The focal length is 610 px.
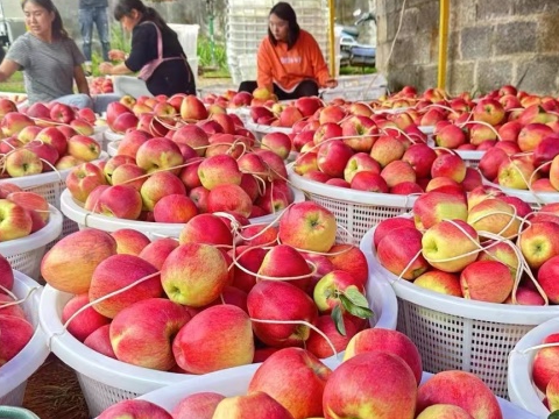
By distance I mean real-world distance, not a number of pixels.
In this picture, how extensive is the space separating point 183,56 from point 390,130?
3798 mm

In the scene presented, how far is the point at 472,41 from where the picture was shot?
228 inches

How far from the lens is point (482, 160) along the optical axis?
2782 mm

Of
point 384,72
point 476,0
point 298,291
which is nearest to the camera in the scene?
point 298,291

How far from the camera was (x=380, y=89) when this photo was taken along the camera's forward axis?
672cm

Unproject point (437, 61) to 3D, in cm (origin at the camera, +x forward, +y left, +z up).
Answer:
(638, -164, 153)

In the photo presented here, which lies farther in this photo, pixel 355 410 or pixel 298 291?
pixel 298 291

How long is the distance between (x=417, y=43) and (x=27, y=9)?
3.82 metres

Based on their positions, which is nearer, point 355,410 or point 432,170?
point 355,410

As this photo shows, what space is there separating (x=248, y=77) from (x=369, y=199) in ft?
32.7

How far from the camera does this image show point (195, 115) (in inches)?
152

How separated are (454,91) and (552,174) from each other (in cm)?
395

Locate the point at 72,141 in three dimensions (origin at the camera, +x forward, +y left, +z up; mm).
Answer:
(3198, 1013, 328)

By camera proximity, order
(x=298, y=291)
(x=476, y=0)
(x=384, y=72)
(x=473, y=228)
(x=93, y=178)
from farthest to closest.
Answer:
(x=384, y=72), (x=476, y=0), (x=93, y=178), (x=473, y=228), (x=298, y=291)

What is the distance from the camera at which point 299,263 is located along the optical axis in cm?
154

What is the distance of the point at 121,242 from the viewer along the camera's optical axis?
1.83 metres

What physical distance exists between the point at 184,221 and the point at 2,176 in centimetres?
131

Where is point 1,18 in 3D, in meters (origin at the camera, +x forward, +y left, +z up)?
(14.40, 5.96, 4.10)

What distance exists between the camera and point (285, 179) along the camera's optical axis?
8.59 feet

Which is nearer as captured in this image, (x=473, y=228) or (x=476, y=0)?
(x=473, y=228)

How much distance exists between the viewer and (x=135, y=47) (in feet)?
20.1

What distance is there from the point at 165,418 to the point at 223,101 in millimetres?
4326

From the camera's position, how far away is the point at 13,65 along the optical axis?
5410 millimetres
